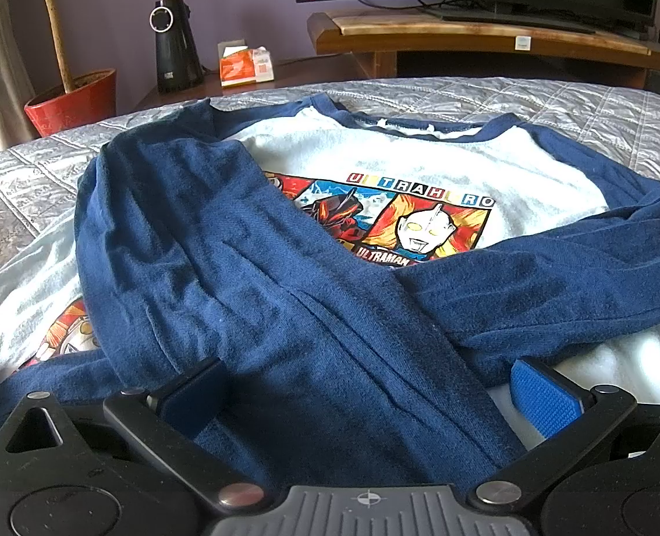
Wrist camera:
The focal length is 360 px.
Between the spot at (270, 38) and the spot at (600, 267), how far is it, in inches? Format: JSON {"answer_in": 61.2}
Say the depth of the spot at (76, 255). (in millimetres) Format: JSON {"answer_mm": 170}
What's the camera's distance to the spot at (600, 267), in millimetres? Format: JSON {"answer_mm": 138}
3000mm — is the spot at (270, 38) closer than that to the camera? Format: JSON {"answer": true}
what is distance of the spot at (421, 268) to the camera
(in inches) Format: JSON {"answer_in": 5.9}
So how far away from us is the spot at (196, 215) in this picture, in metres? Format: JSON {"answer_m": 0.199}
